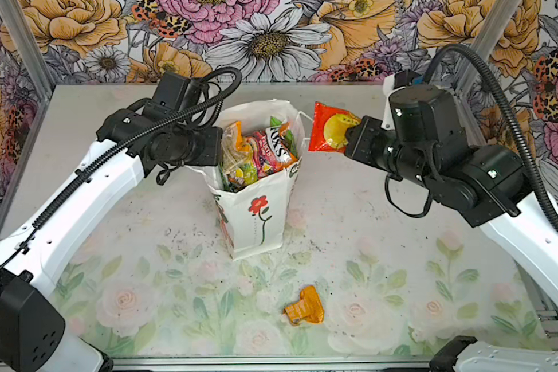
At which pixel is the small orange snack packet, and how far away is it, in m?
(309, 309), 0.838 m
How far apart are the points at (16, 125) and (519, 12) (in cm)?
126.7
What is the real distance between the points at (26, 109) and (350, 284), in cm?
90.5
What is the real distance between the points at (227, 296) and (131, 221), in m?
0.269
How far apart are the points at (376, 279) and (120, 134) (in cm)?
63.1
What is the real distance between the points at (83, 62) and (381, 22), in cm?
80.6
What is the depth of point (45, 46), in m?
1.156
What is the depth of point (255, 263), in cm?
90.8
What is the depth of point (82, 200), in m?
0.480
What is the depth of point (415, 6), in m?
1.085
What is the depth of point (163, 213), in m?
0.979
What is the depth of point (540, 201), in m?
0.425
